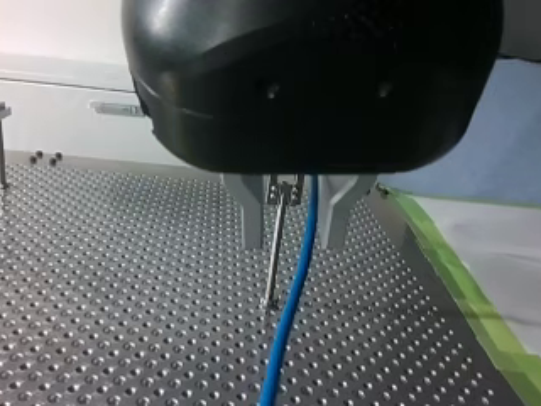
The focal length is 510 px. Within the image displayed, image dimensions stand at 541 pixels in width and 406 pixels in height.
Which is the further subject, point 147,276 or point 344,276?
point 344,276

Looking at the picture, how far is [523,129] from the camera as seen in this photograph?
1120mm

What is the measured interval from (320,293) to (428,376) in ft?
0.450

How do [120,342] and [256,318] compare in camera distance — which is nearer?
[120,342]

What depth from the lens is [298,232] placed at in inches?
25.97

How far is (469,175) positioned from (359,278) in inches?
22.88

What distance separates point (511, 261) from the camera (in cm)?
68.2

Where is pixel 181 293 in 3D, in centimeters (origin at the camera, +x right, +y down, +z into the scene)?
(-8.6, 8.7, 49.1)

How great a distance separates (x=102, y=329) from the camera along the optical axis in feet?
1.391

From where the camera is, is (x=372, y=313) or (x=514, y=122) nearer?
(x=372, y=313)

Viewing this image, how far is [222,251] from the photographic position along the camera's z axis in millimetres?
585

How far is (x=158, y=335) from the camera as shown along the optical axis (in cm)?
42.9

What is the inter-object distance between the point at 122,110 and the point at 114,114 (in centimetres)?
2.3

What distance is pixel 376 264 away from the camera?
0.602m

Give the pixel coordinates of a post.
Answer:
(274, 254)

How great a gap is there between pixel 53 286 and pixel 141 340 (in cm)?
11.5

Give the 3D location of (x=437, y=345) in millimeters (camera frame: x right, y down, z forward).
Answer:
(151, 130, 469)

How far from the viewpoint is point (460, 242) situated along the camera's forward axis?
27.64 inches
